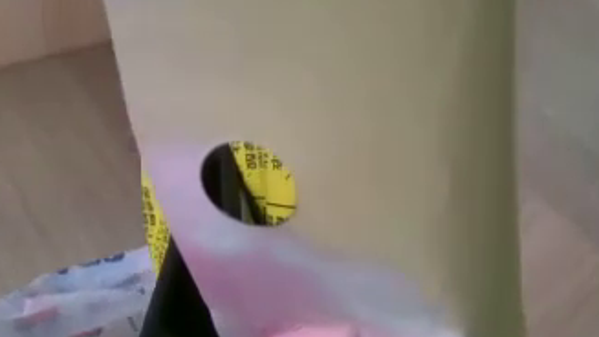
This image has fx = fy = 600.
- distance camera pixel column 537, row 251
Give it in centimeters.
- Around 44.2 centimeters
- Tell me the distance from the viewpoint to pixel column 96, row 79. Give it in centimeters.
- Around 54.9 centimeters
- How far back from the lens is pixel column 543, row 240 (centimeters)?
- Around 43.5 centimeters
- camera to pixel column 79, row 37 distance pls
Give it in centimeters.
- Around 56.4 centimeters
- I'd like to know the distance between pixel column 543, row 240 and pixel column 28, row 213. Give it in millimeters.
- Around 374 millimeters
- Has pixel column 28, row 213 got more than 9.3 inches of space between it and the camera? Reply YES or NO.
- YES
